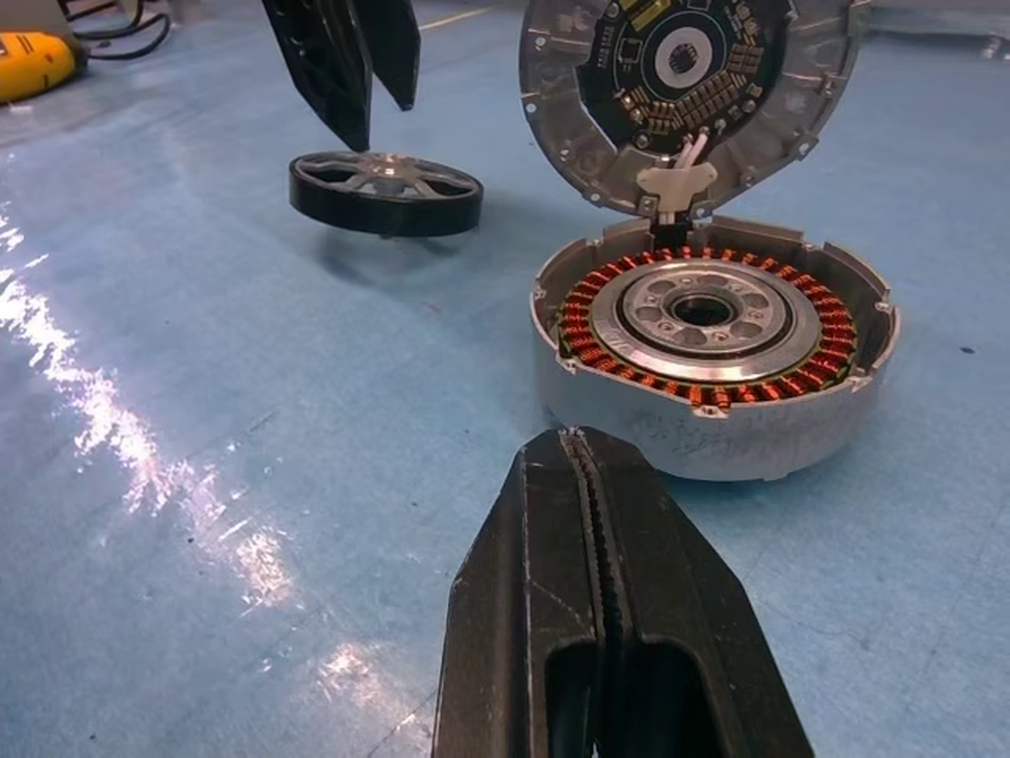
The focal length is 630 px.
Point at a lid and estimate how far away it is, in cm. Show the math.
Position in the image: (665, 106)
Opposite edges: (526, 111), (830, 111)
Size in pixels = 830 − 526 = 304 px
Physical size ≈ 9.2 cm
Distance from the camera = focal length × physical size / size in pixels = 630 × 9.2 / 304 = 19.1 cm
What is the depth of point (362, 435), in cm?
19.2
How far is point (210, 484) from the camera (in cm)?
18.2
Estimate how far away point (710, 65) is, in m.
0.182
